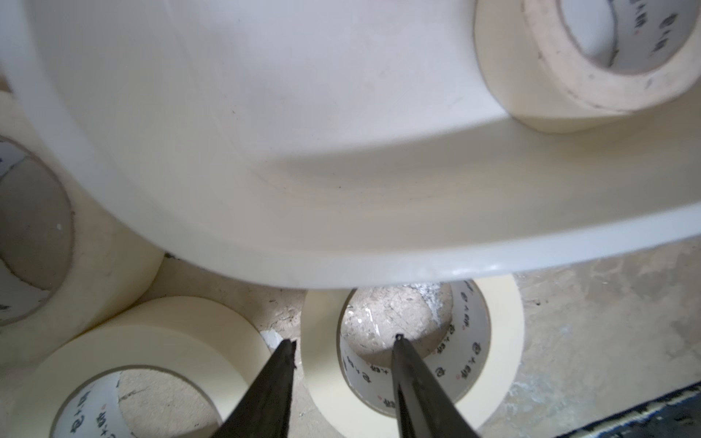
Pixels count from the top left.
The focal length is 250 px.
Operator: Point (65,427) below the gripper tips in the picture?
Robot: yes
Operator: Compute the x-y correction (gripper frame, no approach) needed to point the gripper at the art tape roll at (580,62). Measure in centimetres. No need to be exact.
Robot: 11 centimetres right; 10 centimetres up
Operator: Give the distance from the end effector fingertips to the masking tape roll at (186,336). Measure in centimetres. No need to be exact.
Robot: approximately 8 centimetres
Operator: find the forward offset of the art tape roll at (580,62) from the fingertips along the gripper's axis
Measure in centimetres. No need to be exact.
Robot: approximately 7 centimetres
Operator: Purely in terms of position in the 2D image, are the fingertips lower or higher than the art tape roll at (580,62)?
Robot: lower
